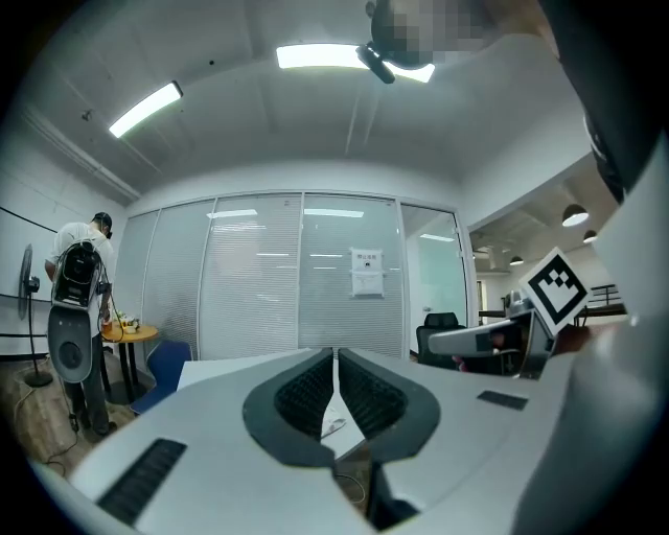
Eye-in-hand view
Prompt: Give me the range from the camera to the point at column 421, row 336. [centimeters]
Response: It's about 152.9 centimeters away.

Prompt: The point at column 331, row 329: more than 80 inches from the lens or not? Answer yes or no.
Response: no

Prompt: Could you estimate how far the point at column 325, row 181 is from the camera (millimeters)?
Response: It's 1853 millimeters away.

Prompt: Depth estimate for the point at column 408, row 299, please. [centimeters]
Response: Its depth is about 161.3 centimeters.

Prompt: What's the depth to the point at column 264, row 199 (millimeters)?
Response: Close to 1765 millimeters.

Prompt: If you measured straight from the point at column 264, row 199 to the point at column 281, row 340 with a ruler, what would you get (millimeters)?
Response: Best guess: 1648 millimeters.

